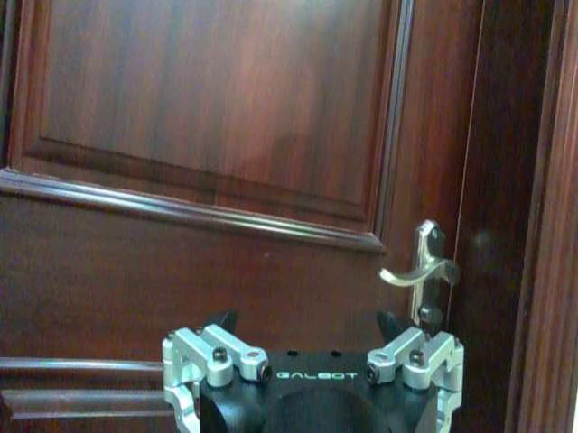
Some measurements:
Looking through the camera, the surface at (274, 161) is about 14 in away.
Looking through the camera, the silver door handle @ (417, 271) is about 14 in away.
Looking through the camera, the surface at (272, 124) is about 14 in away.
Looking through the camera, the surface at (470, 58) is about 17 in away.
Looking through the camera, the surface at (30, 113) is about 11 in away.
